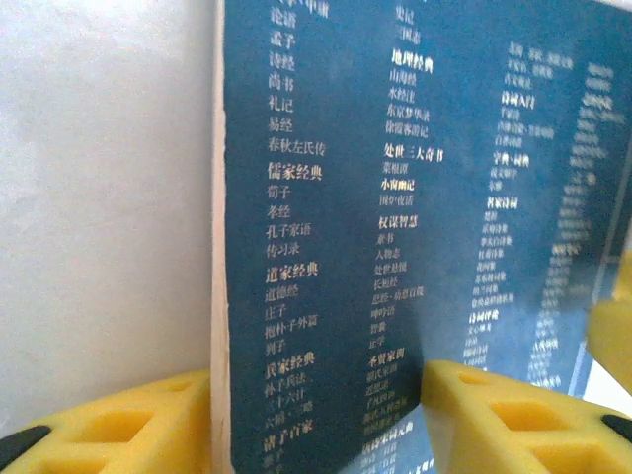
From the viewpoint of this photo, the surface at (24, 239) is 6 centimetres away.
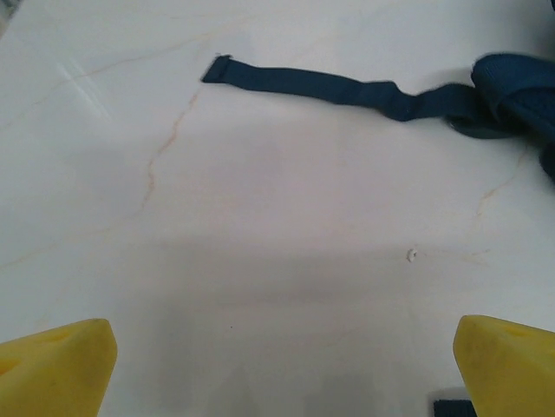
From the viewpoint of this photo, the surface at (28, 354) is 7 centimetres away.
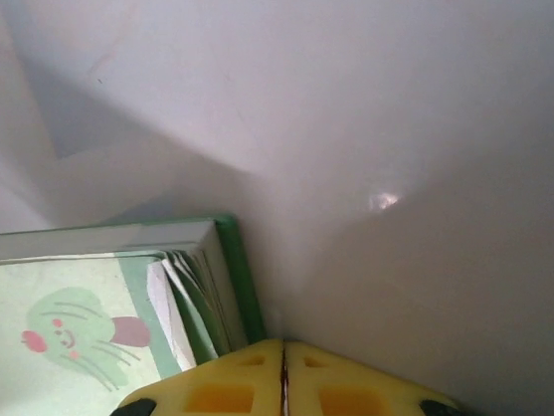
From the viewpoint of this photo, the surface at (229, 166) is 8 centimetres away.
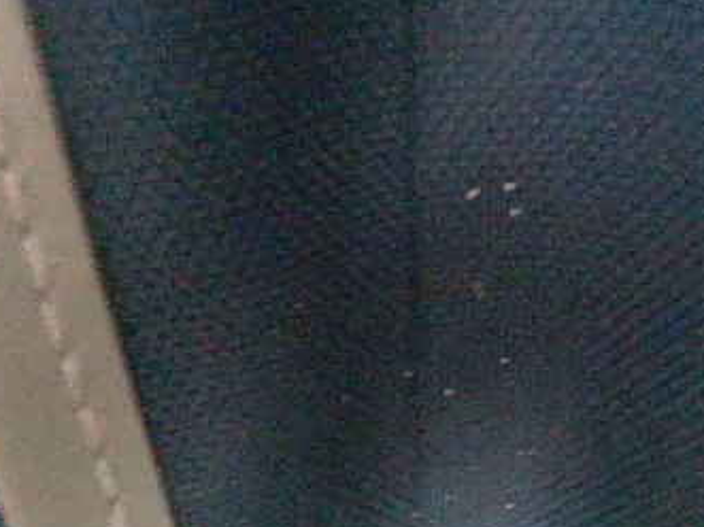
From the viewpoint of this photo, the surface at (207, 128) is 5 centimetres away.
